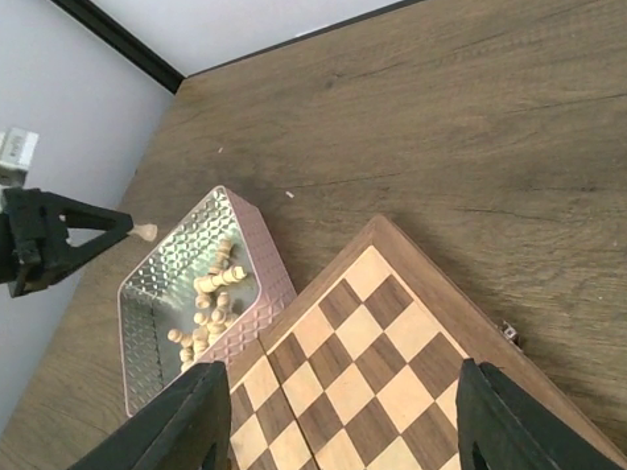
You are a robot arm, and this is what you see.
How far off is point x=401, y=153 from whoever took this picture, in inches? It's 18.0 in away.
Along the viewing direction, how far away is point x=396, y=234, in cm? Close to 38.6 cm.
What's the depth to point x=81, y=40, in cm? 82.2 cm, roughly.
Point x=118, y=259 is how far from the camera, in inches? Point x=118, y=259 sits about 28.3 in away.
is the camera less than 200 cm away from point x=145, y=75 Yes.
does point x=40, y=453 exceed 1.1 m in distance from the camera No.
